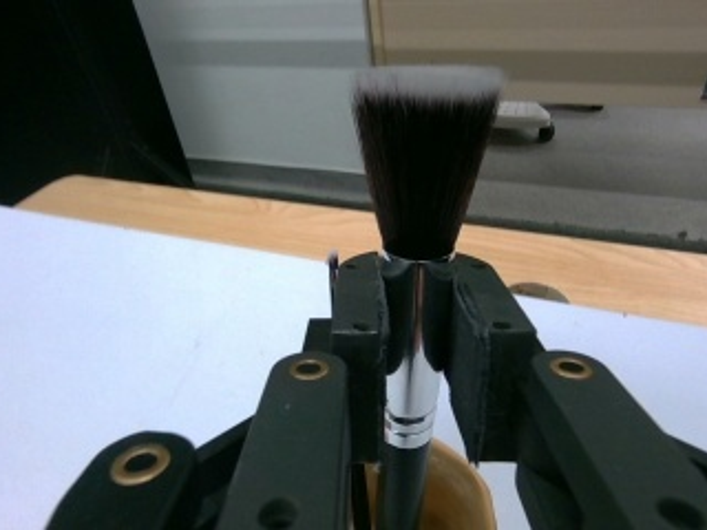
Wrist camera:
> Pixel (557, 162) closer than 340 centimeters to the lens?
yes
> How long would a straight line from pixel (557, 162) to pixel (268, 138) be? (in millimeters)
roughly 972 millimeters
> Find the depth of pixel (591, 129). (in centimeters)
roughly 175.7 centimeters
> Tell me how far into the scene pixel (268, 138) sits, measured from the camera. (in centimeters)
roughly 156.8 centimeters
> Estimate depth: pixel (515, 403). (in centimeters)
roughly 7.6 centimeters
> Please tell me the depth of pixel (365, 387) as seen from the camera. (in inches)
roughly 3.0 inches
